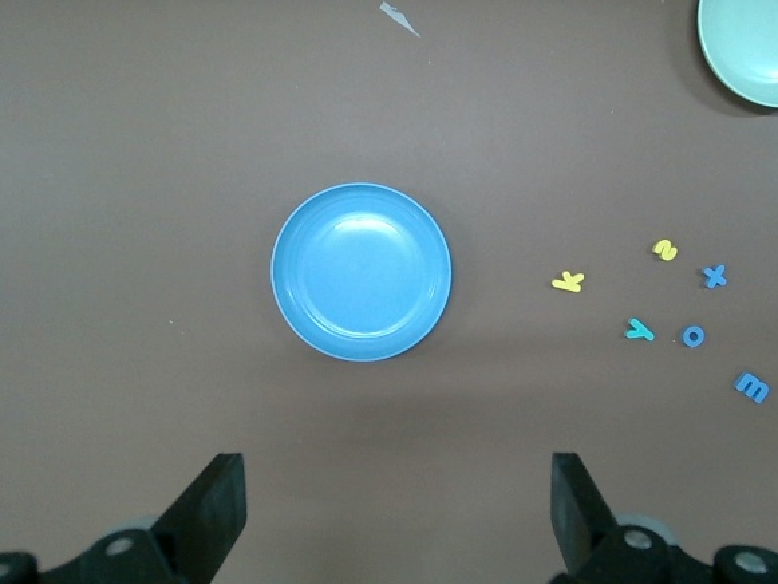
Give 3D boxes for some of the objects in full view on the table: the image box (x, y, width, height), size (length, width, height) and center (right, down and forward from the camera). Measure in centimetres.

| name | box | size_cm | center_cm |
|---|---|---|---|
| blue plate | [272, 184, 179, 178] | [19.2, 19.2, 2.1] | [-2.9, -2.2, 58.8] |

